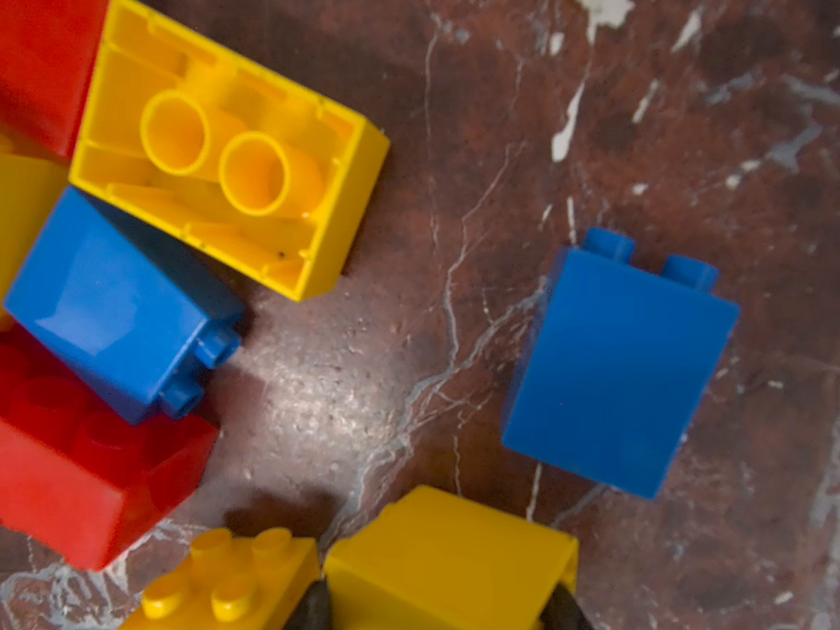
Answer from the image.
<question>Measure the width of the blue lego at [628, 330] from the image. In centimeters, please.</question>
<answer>about 3.3 cm</answer>
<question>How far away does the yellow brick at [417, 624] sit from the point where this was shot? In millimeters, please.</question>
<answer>about 78 mm</answer>
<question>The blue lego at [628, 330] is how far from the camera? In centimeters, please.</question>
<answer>about 8.5 cm</answer>
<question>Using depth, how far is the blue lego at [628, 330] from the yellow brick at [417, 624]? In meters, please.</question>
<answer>about 0.061 m</answer>
